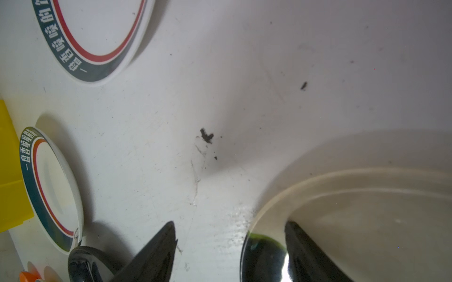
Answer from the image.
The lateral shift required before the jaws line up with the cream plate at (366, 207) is 71mm right.
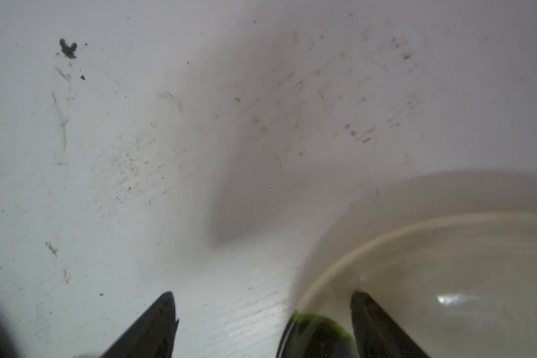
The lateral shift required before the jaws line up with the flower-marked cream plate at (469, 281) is 77mm right.
